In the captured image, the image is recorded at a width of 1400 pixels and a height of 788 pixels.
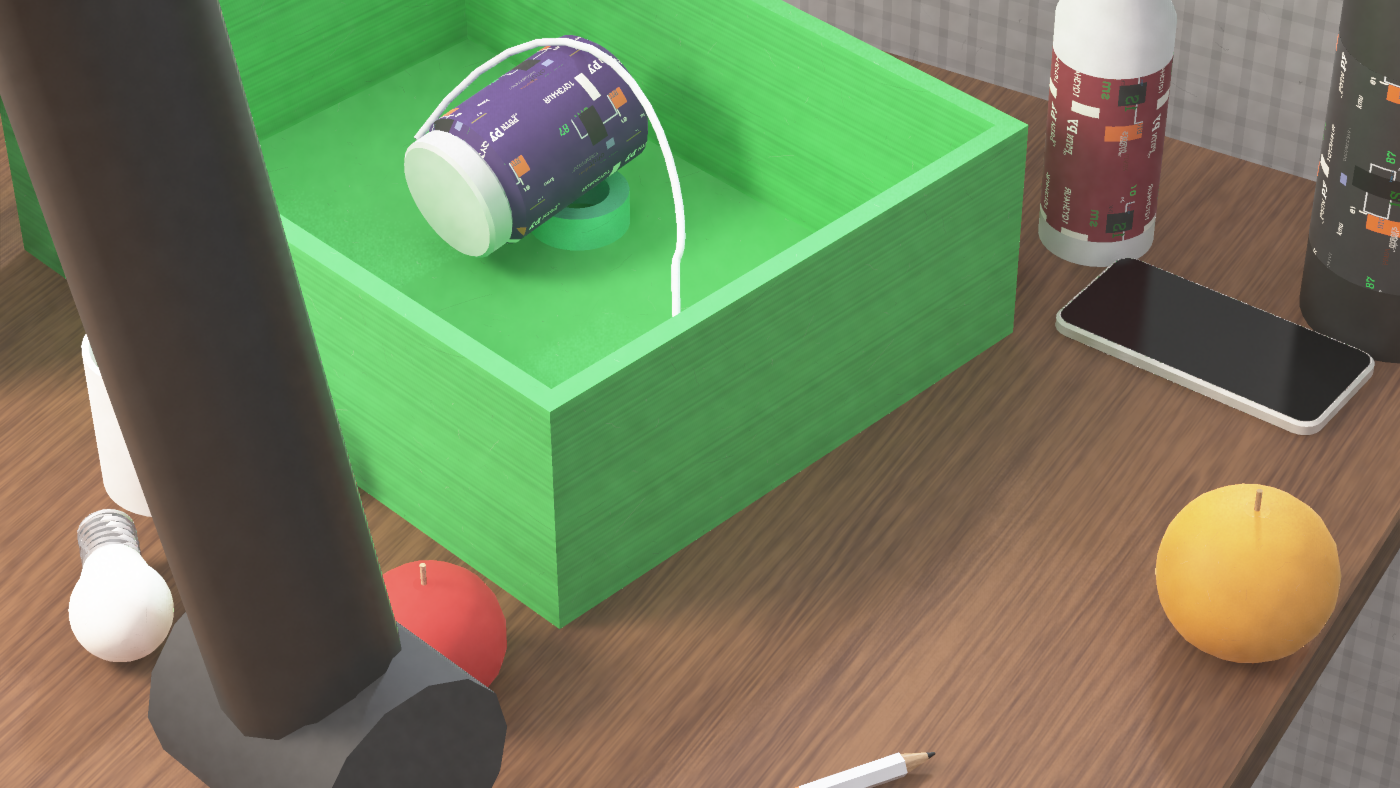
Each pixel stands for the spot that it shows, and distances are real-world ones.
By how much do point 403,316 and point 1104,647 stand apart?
0.33m

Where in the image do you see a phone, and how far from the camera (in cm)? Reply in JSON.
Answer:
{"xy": [1216, 345], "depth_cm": 143.5}

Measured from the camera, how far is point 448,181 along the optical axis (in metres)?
1.45

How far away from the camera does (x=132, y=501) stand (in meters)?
1.35

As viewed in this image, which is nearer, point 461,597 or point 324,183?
point 461,597

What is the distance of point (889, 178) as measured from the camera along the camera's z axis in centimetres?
145.7

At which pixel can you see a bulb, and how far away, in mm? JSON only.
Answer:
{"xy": [117, 592], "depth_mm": 1251}

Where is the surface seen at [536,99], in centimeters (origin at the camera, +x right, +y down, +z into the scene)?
(-7.9, -14.3, 145.6)

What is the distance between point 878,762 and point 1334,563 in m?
0.21

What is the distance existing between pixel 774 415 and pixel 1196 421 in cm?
20.9

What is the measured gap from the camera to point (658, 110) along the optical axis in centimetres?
156.9

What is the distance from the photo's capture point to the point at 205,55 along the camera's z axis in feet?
2.79

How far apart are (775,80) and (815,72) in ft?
0.10

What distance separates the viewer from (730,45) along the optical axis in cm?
150.0

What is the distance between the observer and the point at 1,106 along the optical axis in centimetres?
146.2

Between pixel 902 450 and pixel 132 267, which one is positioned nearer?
pixel 132 267

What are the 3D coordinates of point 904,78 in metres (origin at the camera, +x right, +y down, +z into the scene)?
(0.097, -0.149, 1.416)

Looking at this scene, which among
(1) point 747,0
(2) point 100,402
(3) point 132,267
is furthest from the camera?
(1) point 747,0

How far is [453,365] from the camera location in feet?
4.13
